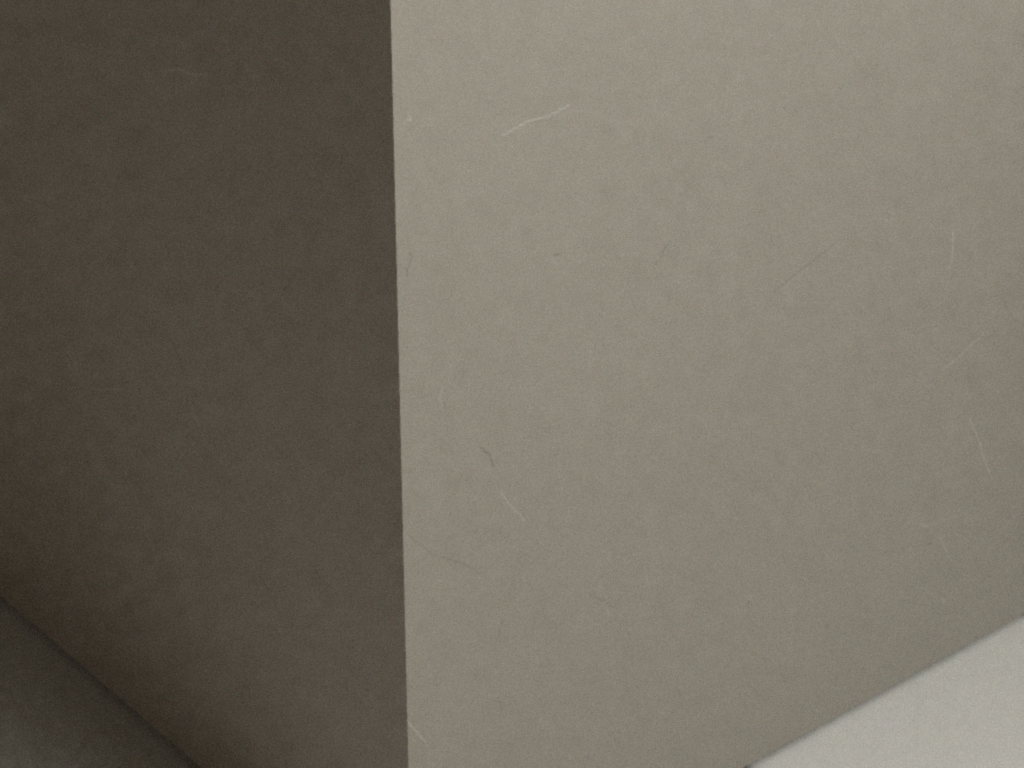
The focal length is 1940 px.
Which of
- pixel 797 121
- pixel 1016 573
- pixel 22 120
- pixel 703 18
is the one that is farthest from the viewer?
pixel 1016 573

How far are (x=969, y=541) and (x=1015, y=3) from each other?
0.106 m

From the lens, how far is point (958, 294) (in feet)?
1.134

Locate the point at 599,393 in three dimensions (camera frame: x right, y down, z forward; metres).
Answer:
(0.013, 0.001, 0.292)

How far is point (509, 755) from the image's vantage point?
1.004 ft

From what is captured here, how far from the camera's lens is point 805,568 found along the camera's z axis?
1.123 feet

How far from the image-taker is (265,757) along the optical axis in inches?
12.91

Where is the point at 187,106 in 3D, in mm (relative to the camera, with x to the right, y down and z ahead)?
(-48, -41, 289)

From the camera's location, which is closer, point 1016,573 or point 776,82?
point 776,82

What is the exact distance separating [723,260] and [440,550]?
6.4 centimetres

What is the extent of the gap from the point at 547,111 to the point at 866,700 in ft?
0.514

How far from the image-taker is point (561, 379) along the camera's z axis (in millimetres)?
286

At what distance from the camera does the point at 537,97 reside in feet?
0.868

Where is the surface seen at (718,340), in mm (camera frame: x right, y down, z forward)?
(33, -7, 306)

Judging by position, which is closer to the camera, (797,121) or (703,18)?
(703,18)

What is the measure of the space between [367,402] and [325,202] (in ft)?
0.094

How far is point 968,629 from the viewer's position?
386 millimetres

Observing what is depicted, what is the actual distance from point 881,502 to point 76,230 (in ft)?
0.493

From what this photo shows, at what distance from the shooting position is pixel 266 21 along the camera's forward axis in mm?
266

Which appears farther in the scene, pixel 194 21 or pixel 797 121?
pixel 797 121

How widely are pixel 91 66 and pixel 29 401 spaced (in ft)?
0.265

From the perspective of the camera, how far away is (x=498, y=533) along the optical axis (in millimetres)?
288

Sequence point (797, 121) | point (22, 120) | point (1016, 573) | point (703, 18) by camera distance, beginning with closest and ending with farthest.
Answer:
point (703, 18)
point (797, 121)
point (22, 120)
point (1016, 573)
